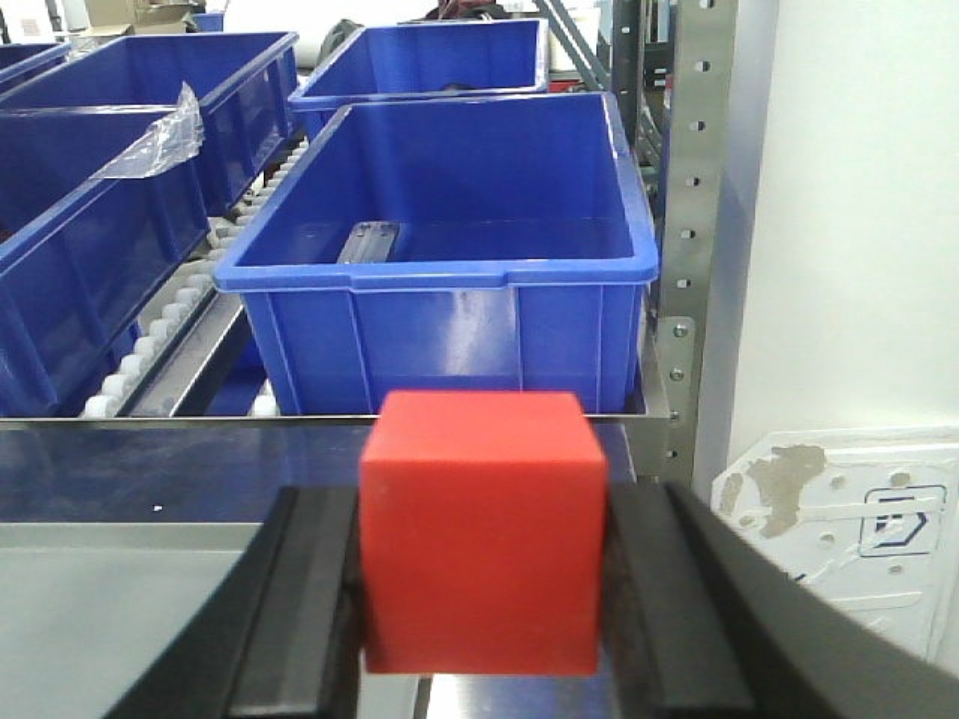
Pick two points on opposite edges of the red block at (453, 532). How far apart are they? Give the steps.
Actual size: about 3.3 cm
Edges: (360, 532), (603, 532)
Size in pixels = 603 - 360 = 243 px
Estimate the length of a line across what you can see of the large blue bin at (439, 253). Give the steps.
Actual size: about 34.4 cm
Edges: (226, 255), (656, 252)
Size in pixels = sqrt((656 - 226)^2 + (255 - 252)^2) = 430 px
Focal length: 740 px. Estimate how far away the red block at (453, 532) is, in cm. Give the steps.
Distance = focal length * actual size / size in pixels = 740 * 3.3 / 243 = 10.0 cm
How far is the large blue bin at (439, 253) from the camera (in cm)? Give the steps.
Distance = focal length * actual size / size in pixels = 740 * 34.4 / 430 = 59.2 cm
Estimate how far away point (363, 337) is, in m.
0.61
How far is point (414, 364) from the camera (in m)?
0.63
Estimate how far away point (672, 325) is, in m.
0.74
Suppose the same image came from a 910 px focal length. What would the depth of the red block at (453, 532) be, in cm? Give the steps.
Distance = focal length * actual size / size in pixels = 910 * 3.3 / 243 = 12.4 cm
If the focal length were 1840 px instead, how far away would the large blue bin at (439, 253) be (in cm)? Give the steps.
Distance = focal length * actual size / size in pixels = 1840 * 34.4 / 430 = 147.2 cm
